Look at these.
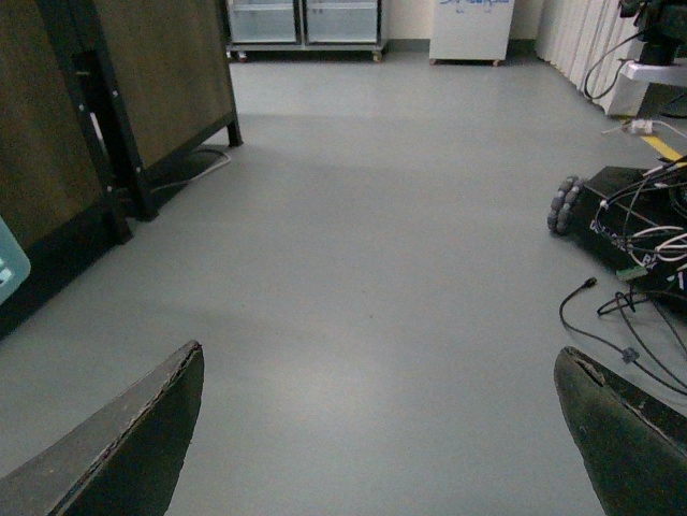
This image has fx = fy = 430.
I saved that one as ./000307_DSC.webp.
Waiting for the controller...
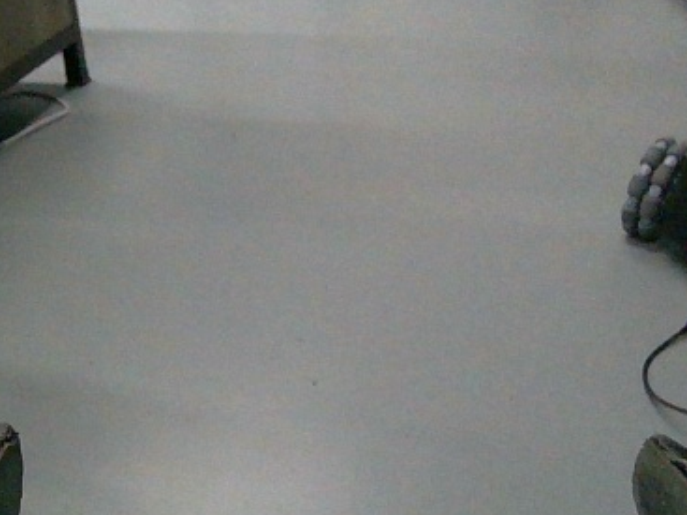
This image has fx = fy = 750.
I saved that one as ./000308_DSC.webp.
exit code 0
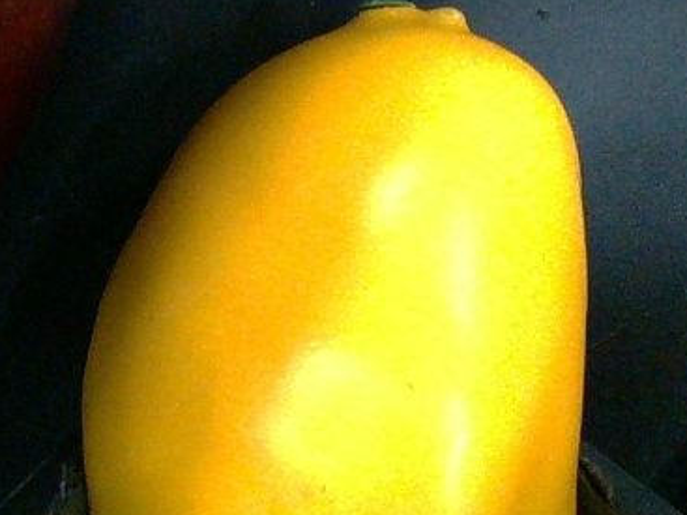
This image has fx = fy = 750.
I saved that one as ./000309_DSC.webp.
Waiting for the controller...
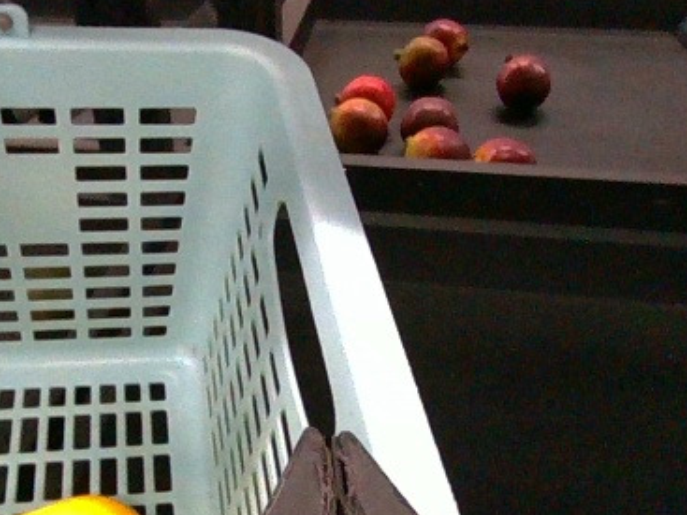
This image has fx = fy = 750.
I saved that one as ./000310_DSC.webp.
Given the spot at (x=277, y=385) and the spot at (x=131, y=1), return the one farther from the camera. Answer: the spot at (x=131, y=1)
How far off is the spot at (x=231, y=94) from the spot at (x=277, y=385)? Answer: 12.9 cm
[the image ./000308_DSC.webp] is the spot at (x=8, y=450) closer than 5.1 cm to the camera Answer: no
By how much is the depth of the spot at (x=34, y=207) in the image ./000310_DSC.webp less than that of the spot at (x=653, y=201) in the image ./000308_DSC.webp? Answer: 80.7 cm
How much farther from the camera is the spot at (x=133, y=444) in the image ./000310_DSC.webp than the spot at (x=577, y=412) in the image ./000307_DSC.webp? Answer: 29.4 cm
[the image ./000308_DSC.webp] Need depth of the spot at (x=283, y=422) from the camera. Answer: 83.7 cm
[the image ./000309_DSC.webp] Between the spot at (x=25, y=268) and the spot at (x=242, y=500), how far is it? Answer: 6.7 cm
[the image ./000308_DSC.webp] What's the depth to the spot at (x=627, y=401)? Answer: 89.8 cm
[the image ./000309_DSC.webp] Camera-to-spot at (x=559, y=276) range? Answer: 8.1 cm
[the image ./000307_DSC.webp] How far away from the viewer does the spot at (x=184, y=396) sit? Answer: 8.7 cm
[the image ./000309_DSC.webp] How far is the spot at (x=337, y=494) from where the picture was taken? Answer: 7.0 cm
